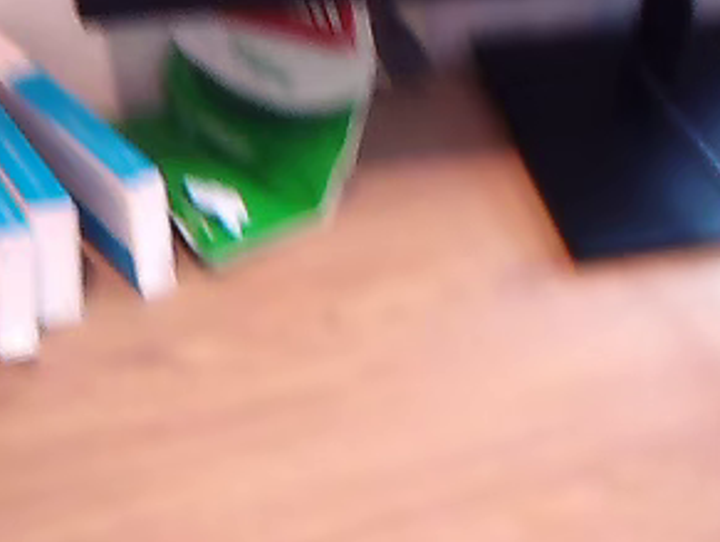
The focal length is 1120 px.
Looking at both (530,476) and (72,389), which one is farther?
(72,389)

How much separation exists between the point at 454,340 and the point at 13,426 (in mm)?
166

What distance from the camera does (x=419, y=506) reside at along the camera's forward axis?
378mm

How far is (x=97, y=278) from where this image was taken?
0.472 m

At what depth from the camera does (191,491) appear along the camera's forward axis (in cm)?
38.5

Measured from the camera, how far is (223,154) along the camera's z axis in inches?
20.63

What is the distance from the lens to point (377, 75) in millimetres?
575

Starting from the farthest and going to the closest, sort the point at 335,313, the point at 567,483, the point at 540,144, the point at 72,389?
the point at 540,144 → the point at 335,313 → the point at 72,389 → the point at 567,483

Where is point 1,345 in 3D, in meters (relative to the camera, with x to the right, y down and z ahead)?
(-0.133, 0.029, 0.431)

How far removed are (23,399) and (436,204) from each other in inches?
7.73

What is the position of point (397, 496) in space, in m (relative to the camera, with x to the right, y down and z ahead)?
(0.013, 0.078, 0.382)

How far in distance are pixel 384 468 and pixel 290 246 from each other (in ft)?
0.428

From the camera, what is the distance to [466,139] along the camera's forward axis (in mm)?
547

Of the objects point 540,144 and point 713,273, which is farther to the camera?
point 540,144

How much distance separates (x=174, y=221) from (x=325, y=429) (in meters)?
0.121

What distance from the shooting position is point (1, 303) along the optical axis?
16.71 inches

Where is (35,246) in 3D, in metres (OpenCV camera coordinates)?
(-0.117, -0.008, 0.424)

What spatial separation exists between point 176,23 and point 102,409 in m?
0.214

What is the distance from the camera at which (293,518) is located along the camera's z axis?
375 millimetres

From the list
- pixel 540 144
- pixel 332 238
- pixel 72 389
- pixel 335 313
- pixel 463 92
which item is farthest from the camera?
pixel 463 92

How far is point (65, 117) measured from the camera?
46.9 centimetres

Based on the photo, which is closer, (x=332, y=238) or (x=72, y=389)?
(x=72, y=389)

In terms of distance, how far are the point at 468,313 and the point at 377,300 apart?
0.038m
